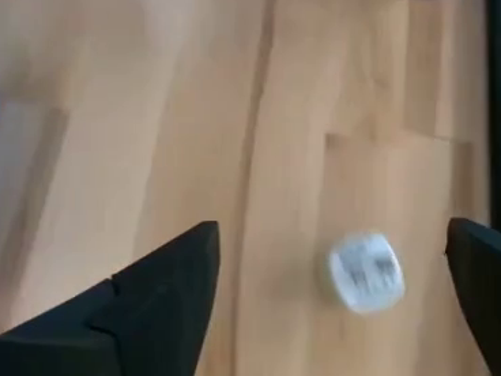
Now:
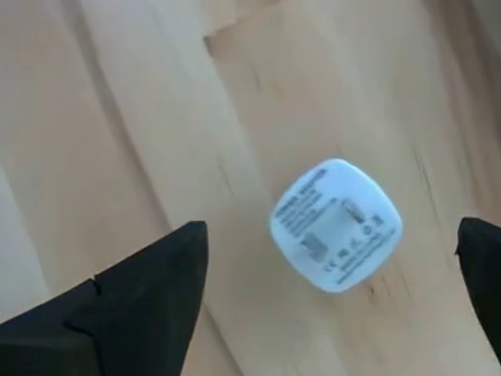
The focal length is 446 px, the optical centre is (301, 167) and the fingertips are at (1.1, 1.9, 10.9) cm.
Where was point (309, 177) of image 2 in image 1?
[363, 239]
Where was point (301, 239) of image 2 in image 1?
[351, 270]
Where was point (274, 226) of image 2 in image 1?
[333, 258]
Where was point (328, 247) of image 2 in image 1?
[366, 280]
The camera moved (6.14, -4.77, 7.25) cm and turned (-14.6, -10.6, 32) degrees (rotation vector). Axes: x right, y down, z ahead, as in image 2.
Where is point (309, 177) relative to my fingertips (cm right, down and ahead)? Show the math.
Match in image 1: (363, 239)
Lens distortion: small
Corrected for the turn = (363, 239) rotated by (14.6, 10.6, -32) degrees = (445, 61)
Disparity in x = 445 - 309 = 136 px
Pixels from centre = 445 - 301 = 144 px
Depth = (focal length * move right - pixels from centre * move ahead) / disparity = (446 * 6.14 - 144 * 7.25) / 136 = (2738.44 - 1044) / 136 = 1694.44 / 136 = 12.5 cm
Right of the camera = (x - centre x) * depth / focal length = (309 - 301) * 12.5 / 446 = 0.2 cm
Down from the camera = (y - centre y) * depth / focal length = (177 - 167) * 12.5 / 446 = 0.3 cm
Offset = (right, down, depth) - fingertips = (0.2, 0.3, 12.5) - (1.1, 1.9, 10.9) = (-0.9, -1.6, 1.6) cm
Is that point where the fingertips would close? no
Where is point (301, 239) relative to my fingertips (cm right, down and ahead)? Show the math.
Match in image 1: (351, 270)
Lens distortion: small
Corrected for the turn = (351, 270) rotated by (14.6, 10.6, -32) degrees = (450, 96)
Disparity in x = 450 - 301 = 149 px
Pixels from centre = 450 - 301 = 149 px
Depth = (focal length * move right - pixels from centre * move ahead) / disparity = (446 * 6.14 - 149 * 7.25) / 149 = (2738.44 - 1080.25) / 149 = 1658.19 / 149 = 11.1 cm
Right of the camera = (x - centre x) * depth / focal length = (301 - 301) * 11.1 / 446 = 0.0 cm
Down from the camera = (y - centre y) * depth / focal length = (239 - 167) * 11.1 / 446 = 1.8 cm
Offset = (right, down, depth) - fingertips = (0.0, 1.8, 11.1) - (1.1, 1.9, 10.9) = (-1.1, -0.1, 0.2) cm
Is that point where the fingertips would close? yes
